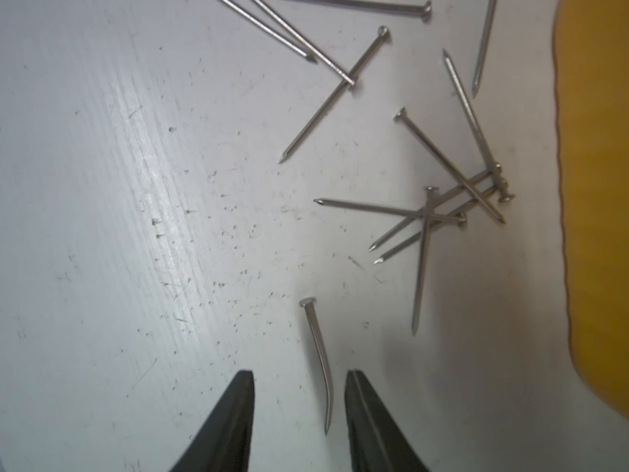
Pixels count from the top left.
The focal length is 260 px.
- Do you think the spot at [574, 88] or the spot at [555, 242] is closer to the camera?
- the spot at [574, 88]
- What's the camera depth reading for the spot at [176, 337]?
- 5.2 inches
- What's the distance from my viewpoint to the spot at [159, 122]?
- 4.7 inches
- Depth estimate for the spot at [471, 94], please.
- 5.3 inches
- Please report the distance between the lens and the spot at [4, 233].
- 4.6 inches
